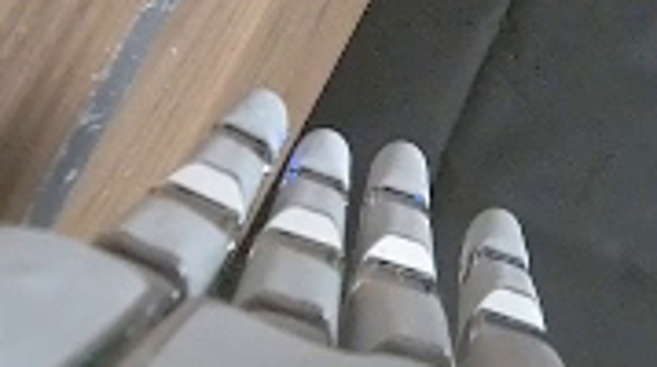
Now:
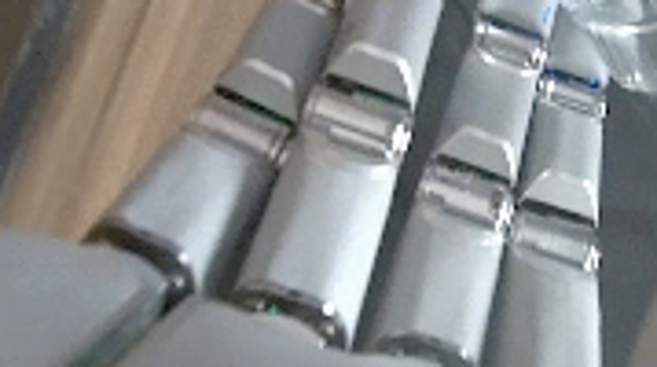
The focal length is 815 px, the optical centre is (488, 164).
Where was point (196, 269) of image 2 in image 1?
on the gripper
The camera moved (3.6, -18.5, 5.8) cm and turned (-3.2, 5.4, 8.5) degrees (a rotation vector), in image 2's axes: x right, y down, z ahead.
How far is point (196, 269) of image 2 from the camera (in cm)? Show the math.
In image 1: it moves with the camera, so can't triangulate
Depth by eye ≈ 9.8 cm
